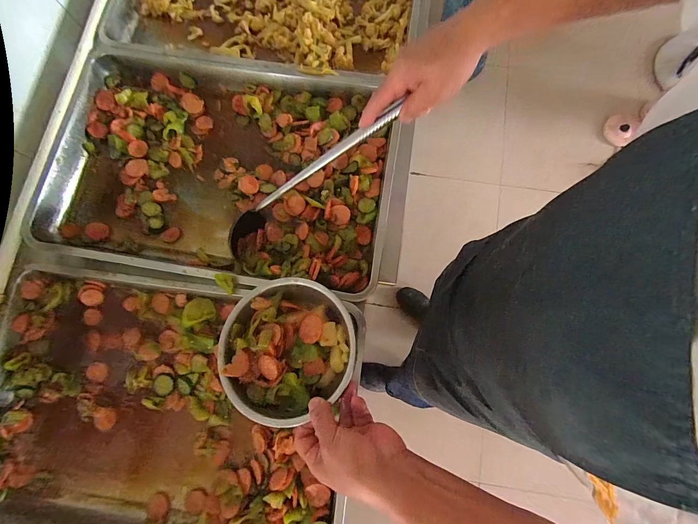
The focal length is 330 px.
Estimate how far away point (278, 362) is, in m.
0.39
